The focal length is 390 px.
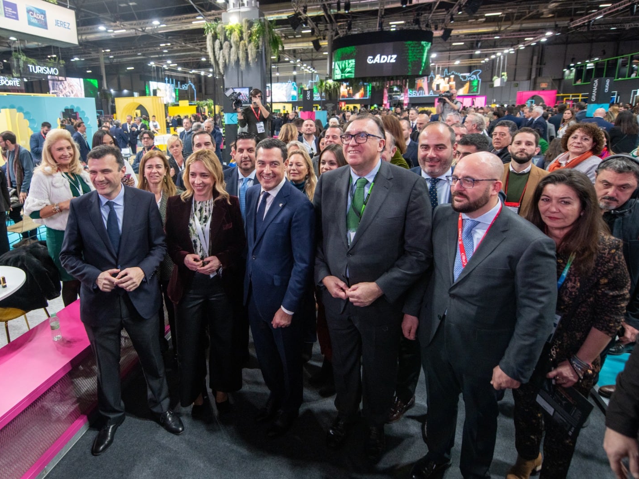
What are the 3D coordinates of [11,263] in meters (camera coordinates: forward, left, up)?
(2.87, 2.28, -0.18)

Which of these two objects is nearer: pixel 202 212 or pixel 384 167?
pixel 384 167

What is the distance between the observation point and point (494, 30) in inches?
705

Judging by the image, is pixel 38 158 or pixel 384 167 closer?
pixel 384 167

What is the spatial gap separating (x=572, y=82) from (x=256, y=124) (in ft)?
81.3

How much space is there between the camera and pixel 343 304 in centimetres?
208

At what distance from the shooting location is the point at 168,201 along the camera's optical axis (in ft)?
8.02

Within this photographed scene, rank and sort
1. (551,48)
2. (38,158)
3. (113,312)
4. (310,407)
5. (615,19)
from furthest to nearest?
(551,48)
(615,19)
(38,158)
(310,407)
(113,312)

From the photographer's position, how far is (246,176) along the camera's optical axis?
3138mm

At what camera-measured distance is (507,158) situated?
3.83 m

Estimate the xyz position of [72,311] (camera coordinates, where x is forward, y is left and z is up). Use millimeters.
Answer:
(2969, 1890, -553)

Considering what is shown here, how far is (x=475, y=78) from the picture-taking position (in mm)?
20179

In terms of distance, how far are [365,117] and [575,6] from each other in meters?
17.5

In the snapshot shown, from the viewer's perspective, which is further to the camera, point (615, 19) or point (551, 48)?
point (551, 48)

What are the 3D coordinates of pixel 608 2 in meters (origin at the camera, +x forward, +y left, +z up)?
(14.22, -10.41, 8.53)

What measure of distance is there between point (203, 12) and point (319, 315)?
49.9 feet

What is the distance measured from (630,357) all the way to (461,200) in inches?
31.6

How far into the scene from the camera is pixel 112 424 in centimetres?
239

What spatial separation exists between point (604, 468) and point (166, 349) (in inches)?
123

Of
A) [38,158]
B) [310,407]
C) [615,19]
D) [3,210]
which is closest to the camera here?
[310,407]

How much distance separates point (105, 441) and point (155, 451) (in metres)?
0.31

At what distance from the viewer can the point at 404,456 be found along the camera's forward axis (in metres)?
2.31

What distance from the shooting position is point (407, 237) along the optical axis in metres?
1.96
